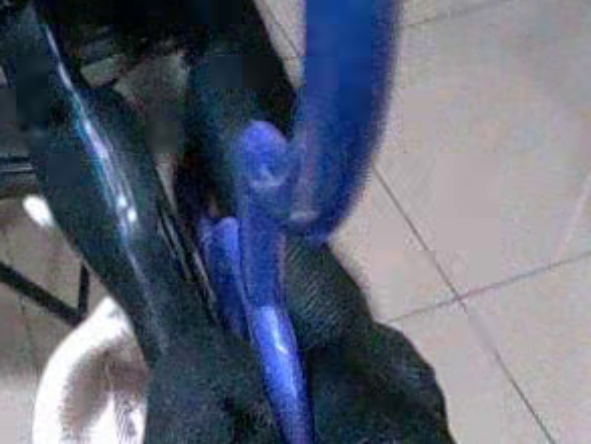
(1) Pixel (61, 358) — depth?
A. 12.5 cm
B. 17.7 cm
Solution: A
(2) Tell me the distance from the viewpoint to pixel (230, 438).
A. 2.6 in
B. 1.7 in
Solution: A
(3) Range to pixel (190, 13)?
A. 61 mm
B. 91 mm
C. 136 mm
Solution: C
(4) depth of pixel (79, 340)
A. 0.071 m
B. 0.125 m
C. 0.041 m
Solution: B
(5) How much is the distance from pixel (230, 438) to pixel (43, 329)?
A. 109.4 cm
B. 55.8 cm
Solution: A
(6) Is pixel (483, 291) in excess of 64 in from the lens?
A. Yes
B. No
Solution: B
